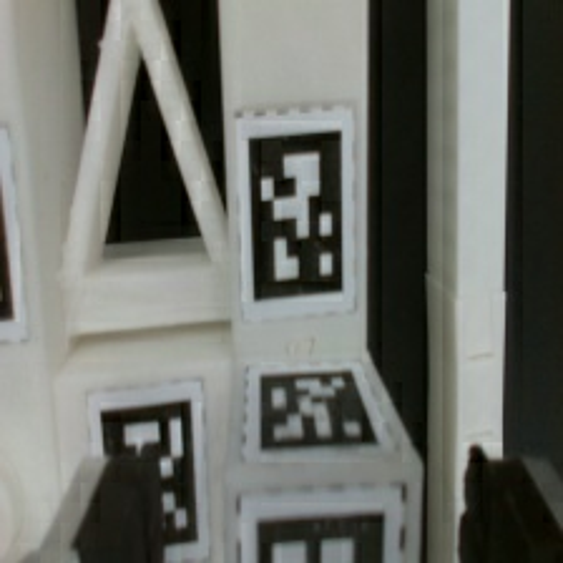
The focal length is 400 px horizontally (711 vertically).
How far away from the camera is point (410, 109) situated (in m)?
0.183

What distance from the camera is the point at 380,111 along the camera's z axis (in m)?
0.182

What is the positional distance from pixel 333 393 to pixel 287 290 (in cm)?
1.7

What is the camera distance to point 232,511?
6.1 cm

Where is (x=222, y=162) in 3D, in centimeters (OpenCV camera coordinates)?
(-2.8, -2.9, 17.9)

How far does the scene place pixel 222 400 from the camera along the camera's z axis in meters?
0.090

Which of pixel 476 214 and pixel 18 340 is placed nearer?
pixel 18 340

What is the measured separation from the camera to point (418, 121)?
184 millimetres

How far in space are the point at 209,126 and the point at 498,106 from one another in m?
0.119

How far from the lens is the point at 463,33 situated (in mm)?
152

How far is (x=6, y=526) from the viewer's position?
88 mm

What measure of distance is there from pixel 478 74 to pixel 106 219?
136mm

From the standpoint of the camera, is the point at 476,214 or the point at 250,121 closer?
the point at 250,121

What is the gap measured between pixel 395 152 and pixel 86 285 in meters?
0.138

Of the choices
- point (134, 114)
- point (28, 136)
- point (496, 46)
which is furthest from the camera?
point (134, 114)

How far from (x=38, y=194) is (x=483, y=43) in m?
0.151

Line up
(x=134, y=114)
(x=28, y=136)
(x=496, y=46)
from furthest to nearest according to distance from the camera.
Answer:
(x=134, y=114) → (x=496, y=46) → (x=28, y=136)

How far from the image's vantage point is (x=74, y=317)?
0.094 meters

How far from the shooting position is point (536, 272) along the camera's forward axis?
0.645 feet

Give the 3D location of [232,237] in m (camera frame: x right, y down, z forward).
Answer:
(-0.011, -0.005, 0.085)

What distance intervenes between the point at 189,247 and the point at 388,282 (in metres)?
0.118

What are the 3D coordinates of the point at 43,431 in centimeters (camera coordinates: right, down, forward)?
(-5.4, 1.9, 8.8)

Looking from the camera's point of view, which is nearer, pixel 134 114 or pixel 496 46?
pixel 496 46
